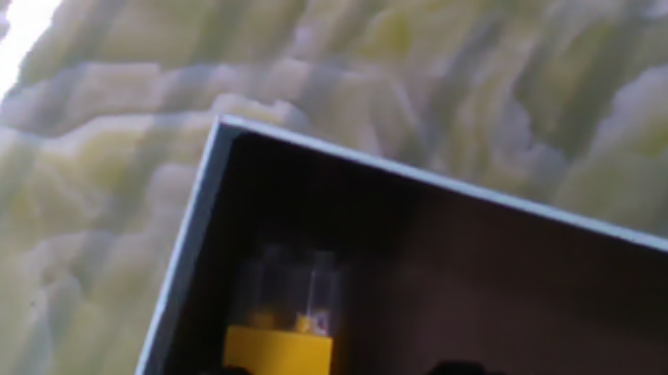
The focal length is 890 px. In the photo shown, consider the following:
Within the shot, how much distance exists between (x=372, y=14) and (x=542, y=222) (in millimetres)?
88

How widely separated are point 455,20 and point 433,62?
0.015m

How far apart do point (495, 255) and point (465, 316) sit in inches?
0.85

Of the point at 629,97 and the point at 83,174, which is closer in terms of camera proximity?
the point at 629,97

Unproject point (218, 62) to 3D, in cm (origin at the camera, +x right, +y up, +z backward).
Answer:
(-3.9, 4.3, -30.3)

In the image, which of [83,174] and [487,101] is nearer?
[487,101]

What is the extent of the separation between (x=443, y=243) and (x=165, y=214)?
3.72 inches

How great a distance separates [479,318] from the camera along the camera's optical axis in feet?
0.939

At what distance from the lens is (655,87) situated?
28.0 cm

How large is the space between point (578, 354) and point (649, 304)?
0.088ft

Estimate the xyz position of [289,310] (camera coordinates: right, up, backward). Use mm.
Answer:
(-12, -34, -250)

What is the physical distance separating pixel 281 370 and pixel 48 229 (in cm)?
12.0

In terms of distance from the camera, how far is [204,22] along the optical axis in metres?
0.304

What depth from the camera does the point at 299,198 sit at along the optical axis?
0.295 m

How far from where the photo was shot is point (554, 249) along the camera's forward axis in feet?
0.928

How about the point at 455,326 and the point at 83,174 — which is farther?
the point at 83,174

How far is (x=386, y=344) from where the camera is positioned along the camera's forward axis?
0.290 metres

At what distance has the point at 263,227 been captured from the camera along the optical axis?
0.966ft

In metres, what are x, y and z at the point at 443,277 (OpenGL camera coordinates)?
(0.035, -0.029, -0.288)

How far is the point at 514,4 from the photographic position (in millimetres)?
288

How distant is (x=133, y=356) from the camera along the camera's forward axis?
306 mm
